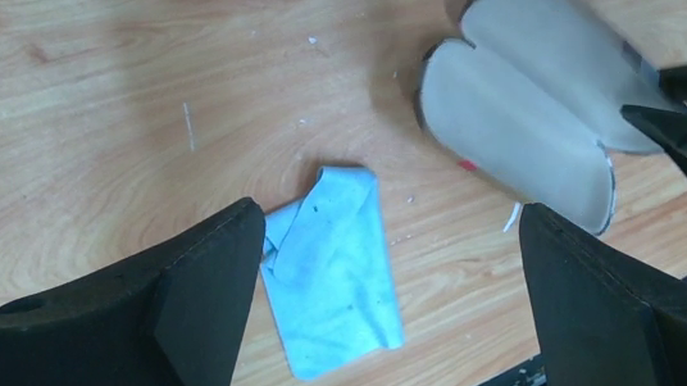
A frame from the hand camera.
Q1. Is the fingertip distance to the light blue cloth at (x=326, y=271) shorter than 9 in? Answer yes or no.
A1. yes

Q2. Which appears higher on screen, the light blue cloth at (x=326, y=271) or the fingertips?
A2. the fingertips

